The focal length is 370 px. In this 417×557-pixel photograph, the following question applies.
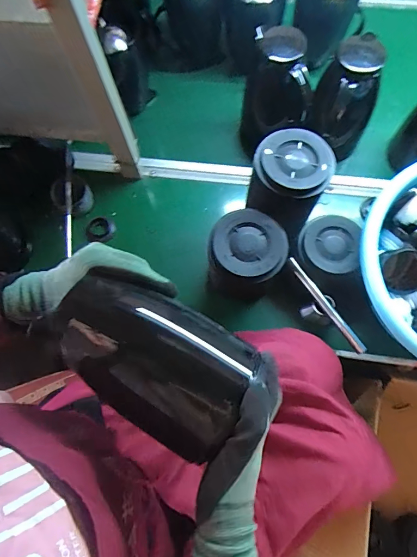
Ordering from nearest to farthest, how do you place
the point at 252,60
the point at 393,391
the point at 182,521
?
the point at 182,521 < the point at 252,60 < the point at 393,391

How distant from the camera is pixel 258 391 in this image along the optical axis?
1.052ft

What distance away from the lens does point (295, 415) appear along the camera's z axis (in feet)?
1.811

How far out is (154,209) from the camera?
0.694 metres

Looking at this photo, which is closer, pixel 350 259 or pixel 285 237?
pixel 285 237

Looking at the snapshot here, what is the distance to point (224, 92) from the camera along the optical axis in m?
0.696

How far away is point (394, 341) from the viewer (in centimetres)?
65.1

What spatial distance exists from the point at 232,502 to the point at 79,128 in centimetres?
57.2

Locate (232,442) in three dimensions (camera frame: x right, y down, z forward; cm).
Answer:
(2.0, 13.8, 30.8)

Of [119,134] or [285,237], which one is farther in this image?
[119,134]

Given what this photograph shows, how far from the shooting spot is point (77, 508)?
269 millimetres

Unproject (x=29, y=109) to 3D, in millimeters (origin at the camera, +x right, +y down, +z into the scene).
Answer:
(-263, -249, 538)

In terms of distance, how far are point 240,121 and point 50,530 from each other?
0.681 meters

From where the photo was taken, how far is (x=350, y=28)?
0.653 m

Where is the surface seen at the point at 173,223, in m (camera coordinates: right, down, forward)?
(-0.066, -0.105, 0.692)

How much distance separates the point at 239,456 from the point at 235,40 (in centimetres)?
65.2

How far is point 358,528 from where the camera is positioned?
635mm

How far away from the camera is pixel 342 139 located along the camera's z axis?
682 millimetres

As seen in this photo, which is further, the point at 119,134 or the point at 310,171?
the point at 119,134

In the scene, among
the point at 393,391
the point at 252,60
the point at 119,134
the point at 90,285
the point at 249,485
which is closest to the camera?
the point at 249,485

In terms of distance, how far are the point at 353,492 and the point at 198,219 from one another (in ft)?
1.655

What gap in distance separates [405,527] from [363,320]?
1.950ft

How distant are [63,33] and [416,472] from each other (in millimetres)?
1180
